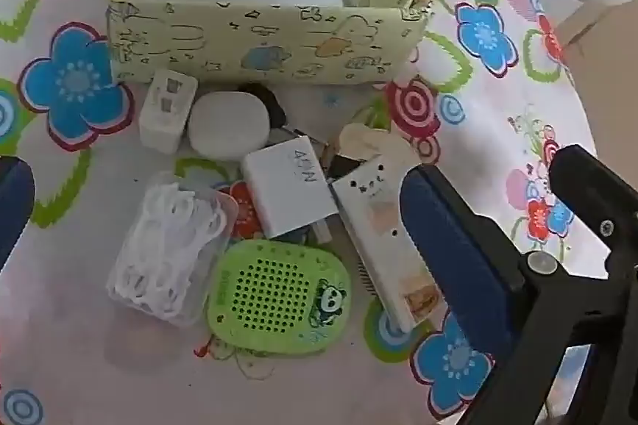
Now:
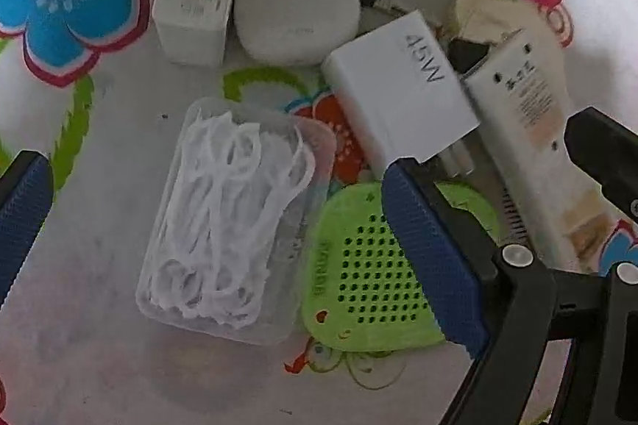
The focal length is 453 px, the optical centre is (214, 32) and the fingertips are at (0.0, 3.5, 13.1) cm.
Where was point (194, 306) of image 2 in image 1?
[141, 297]
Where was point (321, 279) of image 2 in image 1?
[222, 294]
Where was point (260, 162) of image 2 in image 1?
[191, 215]
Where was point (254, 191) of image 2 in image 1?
[186, 232]
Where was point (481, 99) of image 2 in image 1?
[341, 196]
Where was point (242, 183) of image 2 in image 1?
[179, 226]
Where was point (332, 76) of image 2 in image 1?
[245, 170]
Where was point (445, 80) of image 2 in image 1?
[317, 181]
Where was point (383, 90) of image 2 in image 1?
[274, 183]
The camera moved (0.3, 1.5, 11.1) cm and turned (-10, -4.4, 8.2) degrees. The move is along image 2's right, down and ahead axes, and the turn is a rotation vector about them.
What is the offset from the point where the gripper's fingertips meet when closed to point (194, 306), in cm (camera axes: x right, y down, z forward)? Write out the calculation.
In image 1: (141, 297)
Lens distortion: too large to triangulate
Estimated depth ≈ 14.2 cm
Right of the camera ≈ -0.7 cm
Down from the camera ≈ 9.9 cm
From the fingertips = (right, down, depth) - fingertips = (-0.7, 9.9, 14.2) - (0.0, 3.5, 13.1) = (-0.7, 6.4, 1.1) cm
Would closing now pinch that exact spot? no
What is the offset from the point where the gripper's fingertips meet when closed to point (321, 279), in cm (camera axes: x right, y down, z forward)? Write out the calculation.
In image 1: (222, 294)
Lens distortion: too large to triangulate
Estimated depth ≈ 15.2 cm
Right of the camera ≈ 4.1 cm
Down from the camera ≈ 9.5 cm
From the fingertips = (right, down, depth) - fingertips = (4.1, 9.5, 15.2) - (0.0, 3.5, 13.1) = (4.1, 6.0, 2.1) cm
Would closing now pinch that exact spot? no
